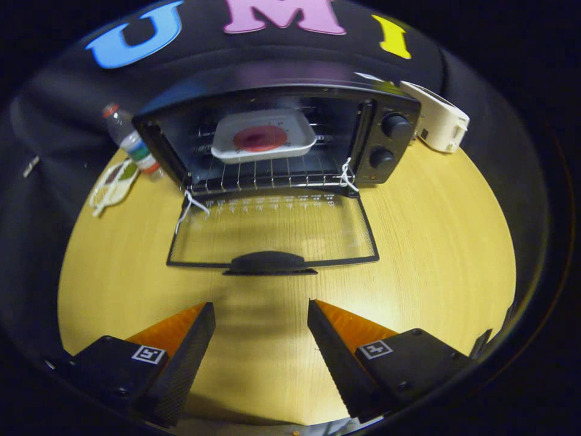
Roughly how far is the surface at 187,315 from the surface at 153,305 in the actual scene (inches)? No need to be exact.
I get 7 inches.

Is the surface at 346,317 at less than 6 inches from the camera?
Yes.

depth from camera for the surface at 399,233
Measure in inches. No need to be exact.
It's about 10 inches away.

